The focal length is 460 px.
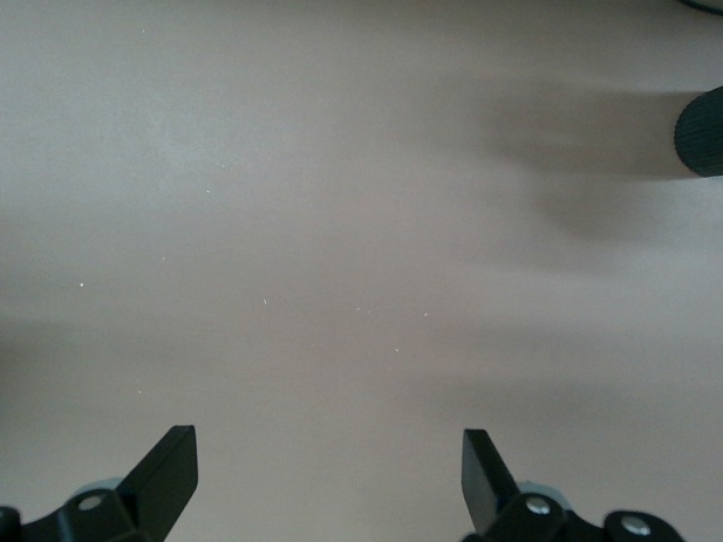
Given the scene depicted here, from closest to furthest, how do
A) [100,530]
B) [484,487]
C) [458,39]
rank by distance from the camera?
[100,530] → [484,487] → [458,39]

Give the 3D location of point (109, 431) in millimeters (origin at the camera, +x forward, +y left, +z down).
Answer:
(565, 317, 202)

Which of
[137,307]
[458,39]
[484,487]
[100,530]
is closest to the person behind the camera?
[100,530]

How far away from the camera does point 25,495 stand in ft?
1.889

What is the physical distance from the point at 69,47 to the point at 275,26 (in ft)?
0.773

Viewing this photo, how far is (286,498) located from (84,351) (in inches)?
12.23

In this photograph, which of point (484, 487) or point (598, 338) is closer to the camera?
point (484, 487)

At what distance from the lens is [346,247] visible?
53.6 cm

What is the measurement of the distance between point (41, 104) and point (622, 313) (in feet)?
2.383

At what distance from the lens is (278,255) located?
21.17 inches

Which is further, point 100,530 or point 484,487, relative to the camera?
point 484,487

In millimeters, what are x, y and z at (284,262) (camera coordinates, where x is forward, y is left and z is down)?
(539, 92, -10)

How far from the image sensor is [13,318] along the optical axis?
549 millimetres

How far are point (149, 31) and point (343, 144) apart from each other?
25.3cm

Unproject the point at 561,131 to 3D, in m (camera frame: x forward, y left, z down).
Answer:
(0.519, -0.230, -0.161)

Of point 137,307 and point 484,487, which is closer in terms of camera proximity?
point 484,487

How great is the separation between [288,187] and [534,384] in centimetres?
38.1

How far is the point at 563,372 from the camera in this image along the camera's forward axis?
552 millimetres

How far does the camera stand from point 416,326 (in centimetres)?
54.7

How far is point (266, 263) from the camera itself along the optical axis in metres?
0.539

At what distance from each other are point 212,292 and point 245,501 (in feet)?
0.900

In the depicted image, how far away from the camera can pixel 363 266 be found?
1.768 ft

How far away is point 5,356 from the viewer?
55.4cm
